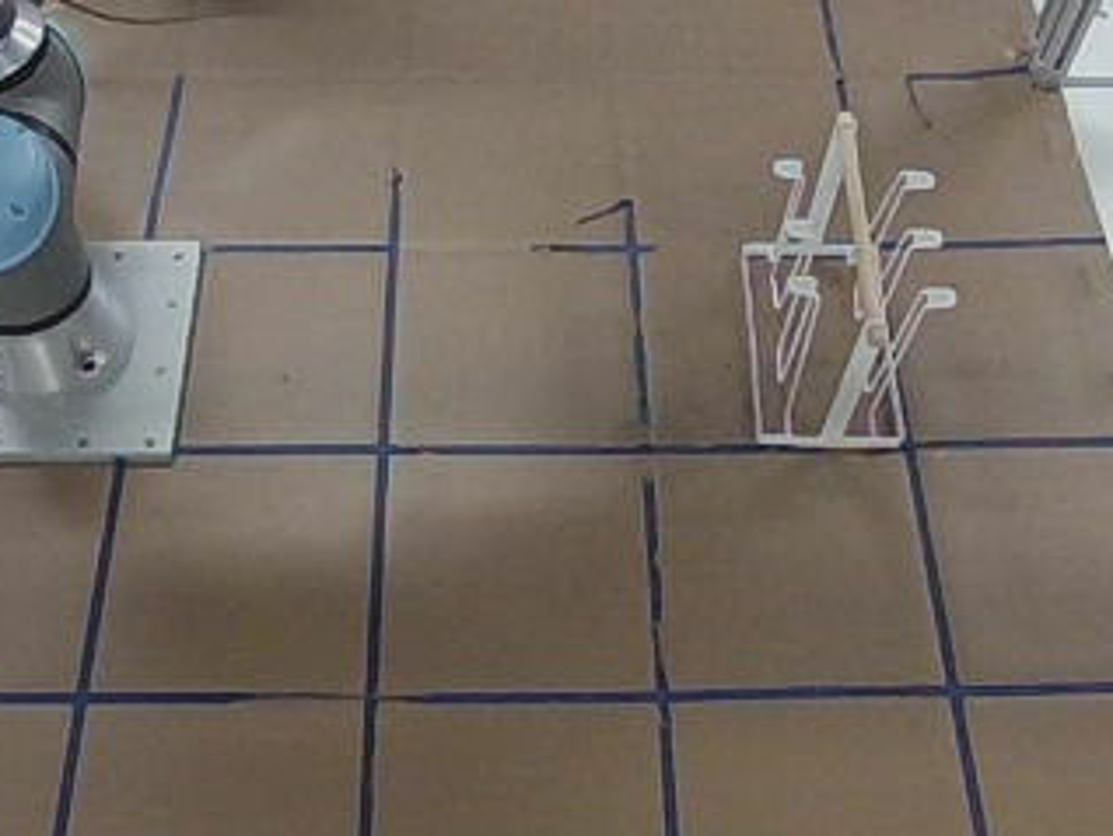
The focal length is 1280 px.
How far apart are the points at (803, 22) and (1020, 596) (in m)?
0.730
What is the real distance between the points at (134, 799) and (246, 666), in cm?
13.9
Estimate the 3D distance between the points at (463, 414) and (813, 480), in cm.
32.6
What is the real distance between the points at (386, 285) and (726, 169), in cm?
38.2
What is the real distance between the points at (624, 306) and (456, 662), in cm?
40.6
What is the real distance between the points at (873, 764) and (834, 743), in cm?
3.4
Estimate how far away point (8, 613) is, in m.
1.102
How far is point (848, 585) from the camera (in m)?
1.113
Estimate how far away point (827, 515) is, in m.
1.147
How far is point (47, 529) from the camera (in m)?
1.145
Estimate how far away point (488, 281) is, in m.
1.276
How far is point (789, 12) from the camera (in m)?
1.469
